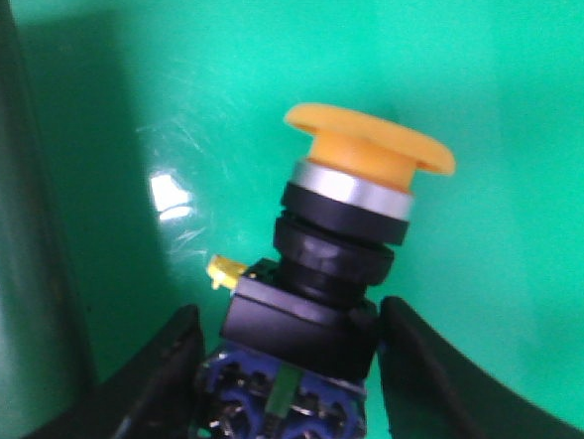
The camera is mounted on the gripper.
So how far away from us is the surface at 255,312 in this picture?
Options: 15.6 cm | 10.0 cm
10.0 cm
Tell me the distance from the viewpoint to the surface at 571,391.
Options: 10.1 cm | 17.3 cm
17.3 cm
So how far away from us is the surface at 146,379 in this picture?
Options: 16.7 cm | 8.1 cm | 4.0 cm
8.1 cm
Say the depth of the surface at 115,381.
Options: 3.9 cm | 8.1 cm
8.1 cm
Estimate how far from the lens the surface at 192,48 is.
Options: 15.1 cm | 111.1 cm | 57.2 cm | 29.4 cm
15.1 cm
